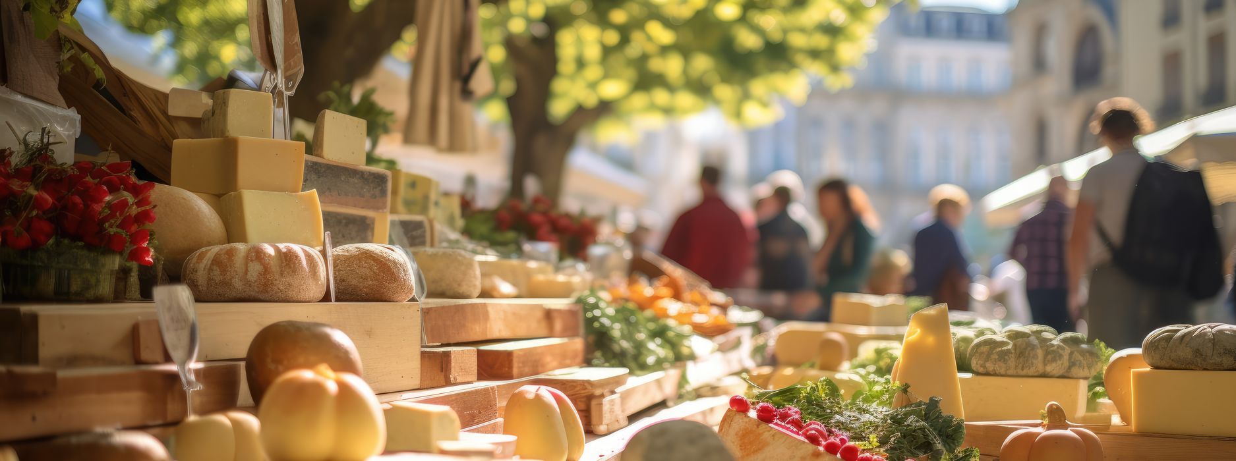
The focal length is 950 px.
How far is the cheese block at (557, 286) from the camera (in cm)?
384.6
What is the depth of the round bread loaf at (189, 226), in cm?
252.5
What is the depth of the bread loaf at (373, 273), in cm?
251.2
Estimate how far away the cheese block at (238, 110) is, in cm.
284.2
